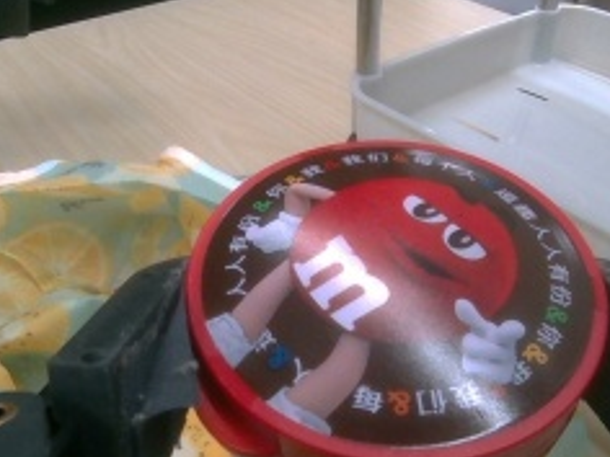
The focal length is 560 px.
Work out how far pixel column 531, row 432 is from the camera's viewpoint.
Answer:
67 mm
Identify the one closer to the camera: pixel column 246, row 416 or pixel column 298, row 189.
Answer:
pixel column 246, row 416
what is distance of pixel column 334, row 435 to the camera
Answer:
67 mm
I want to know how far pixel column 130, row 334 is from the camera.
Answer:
71 mm
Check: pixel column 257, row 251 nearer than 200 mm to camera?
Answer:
yes
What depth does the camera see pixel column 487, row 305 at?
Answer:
80 mm
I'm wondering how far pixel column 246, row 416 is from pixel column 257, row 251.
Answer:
27 mm
